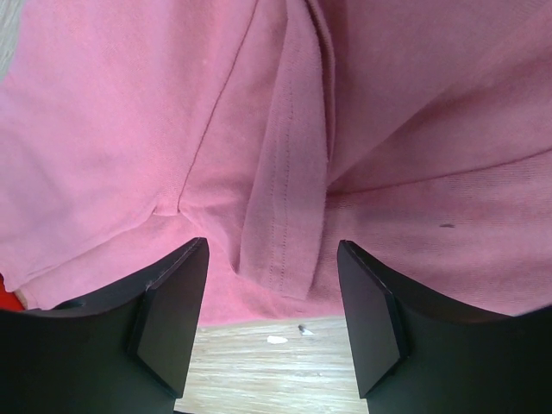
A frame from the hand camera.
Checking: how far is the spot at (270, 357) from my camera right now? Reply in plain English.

The distance between the lens and the spot at (270, 357) is 24.4 cm.

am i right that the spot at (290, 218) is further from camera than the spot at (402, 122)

Yes.

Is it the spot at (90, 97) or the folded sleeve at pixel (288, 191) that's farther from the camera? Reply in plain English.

Of the spot at (90, 97) and the folded sleeve at pixel (288, 191), the one farther from the camera is the spot at (90, 97).

